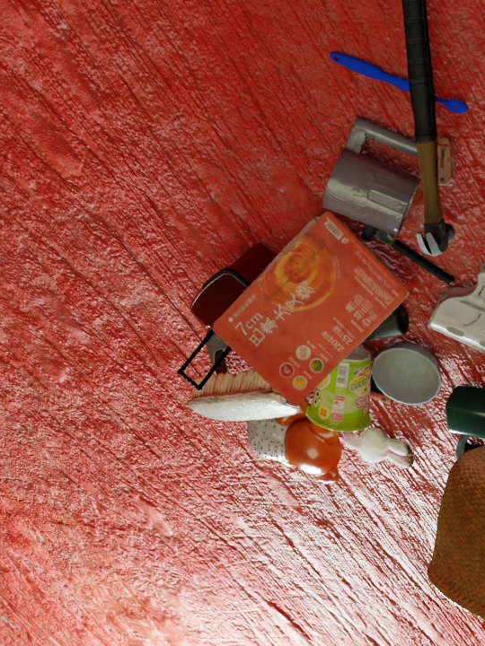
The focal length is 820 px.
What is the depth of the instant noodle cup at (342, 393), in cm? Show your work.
Edges: (357, 346), (357, 430)
True span across the view ~ 12.5 cm
Span in pixels = 430 - 346 = 84 px
Depth = focal length * true span / span in pixels = 820 * 12.5 / 84 = 122.0 cm
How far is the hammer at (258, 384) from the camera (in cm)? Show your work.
Edges: (191, 397), (384, 397)
True span across the view ~ 30.7 cm
Span in pixels = 384 - 191 = 193 px
Depth = focal length * true span / span in pixels = 820 * 30.7 / 193 = 130.4 cm
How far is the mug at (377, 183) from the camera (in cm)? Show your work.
Edges: (395, 132), (357, 221)
True span across the view ~ 12.4 cm
Span in pixels = sqrt((395 - 357)**2 + (221 - 132)**2) = 97 px
Depth = focal length * true span / span in pixels = 820 * 12.4 / 97 = 104.8 cm
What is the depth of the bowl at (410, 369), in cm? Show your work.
Edges: (371, 373), (440, 373)
True span across the view ~ 10.3 cm
Span in pixels = 440 - 371 = 69 px
Depth = focal length * true span / span in pixels = 820 * 10.3 / 69 = 122.4 cm
